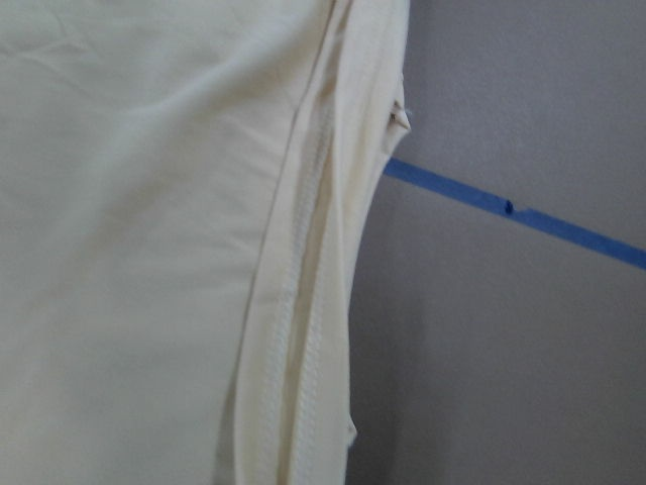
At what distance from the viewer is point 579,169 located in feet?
0.824

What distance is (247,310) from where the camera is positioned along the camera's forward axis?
20.4 centimetres

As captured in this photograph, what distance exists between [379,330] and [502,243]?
0.078 meters

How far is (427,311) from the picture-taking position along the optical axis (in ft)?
0.728

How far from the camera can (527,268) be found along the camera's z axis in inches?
9.21

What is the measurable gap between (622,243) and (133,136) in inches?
9.78

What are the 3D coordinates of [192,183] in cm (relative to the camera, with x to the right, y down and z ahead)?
(-6.0, -2.6, 21.1)

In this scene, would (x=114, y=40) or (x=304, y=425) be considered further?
(x=114, y=40)

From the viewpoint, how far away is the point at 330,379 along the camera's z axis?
0.651 feet

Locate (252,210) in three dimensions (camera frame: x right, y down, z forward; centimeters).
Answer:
(-3.3, -1.4, 21.3)

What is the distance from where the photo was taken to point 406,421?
208mm

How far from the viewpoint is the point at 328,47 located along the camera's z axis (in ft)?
0.763

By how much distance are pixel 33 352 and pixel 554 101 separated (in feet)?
0.935

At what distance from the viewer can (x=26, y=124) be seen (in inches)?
8.20

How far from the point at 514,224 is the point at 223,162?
0.148m

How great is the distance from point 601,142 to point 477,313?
0.123m

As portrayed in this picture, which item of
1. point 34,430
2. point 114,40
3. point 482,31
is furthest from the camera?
point 482,31

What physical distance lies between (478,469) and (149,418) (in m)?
0.144

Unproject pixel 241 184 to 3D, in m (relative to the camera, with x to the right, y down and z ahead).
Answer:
(-0.038, -0.026, 0.215)

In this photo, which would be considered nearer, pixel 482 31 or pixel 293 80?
pixel 293 80

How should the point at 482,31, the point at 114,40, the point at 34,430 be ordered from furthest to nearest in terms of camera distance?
the point at 482,31 → the point at 114,40 → the point at 34,430

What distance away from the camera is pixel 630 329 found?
23.3 centimetres
